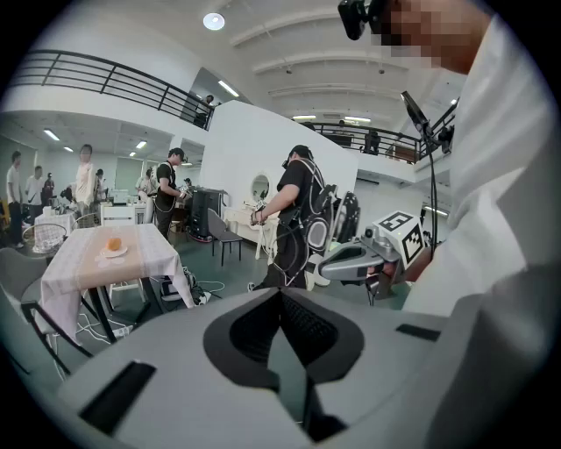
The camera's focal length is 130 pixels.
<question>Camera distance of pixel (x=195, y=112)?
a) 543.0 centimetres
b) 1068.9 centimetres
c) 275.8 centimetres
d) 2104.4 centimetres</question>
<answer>c)</answer>
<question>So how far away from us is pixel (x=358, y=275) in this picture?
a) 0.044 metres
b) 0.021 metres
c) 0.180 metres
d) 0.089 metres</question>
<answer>c)</answer>
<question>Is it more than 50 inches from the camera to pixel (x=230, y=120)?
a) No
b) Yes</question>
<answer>b)</answer>
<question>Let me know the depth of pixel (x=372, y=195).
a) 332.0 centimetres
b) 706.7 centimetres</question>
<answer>a)</answer>
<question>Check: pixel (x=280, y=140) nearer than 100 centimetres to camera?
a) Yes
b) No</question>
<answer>b)</answer>
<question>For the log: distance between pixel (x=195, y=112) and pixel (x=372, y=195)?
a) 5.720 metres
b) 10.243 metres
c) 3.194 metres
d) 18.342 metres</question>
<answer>a)</answer>
